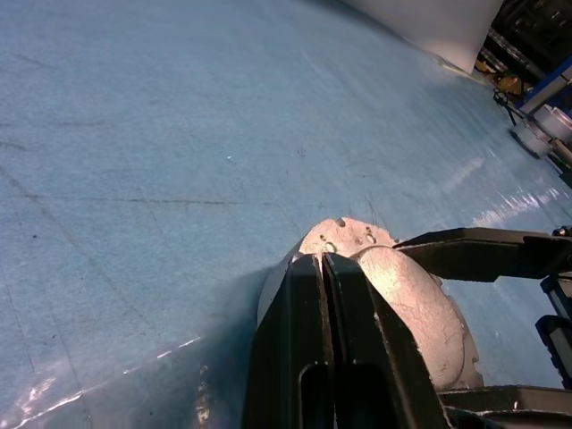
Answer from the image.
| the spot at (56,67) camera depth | 7 in |
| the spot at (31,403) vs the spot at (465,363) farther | The spot at (465,363) |
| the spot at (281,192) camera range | 8 in |
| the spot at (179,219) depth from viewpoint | 6 in |
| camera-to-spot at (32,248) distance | 5 in |
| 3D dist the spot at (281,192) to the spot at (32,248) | 5 in |
